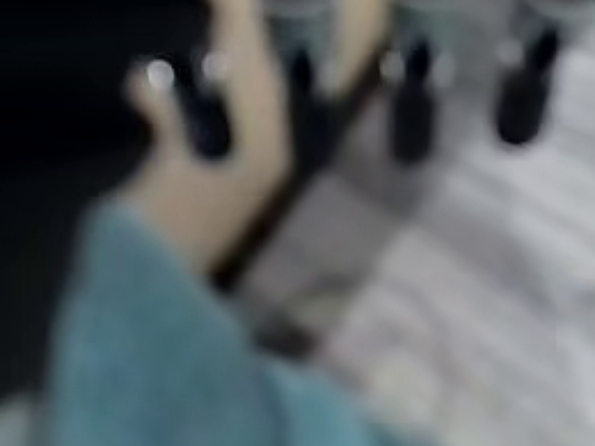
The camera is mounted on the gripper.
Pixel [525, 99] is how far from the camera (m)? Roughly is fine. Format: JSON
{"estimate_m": 0.13}
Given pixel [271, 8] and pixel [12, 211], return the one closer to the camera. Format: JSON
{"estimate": "pixel [12, 211]"}
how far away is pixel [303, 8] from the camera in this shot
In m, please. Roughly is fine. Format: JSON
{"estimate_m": 0.12}
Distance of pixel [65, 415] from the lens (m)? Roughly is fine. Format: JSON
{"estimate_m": 0.15}
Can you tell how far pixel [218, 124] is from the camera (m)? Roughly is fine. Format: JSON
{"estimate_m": 0.15}
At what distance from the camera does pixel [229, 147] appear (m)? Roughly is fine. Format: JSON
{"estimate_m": 0.16}
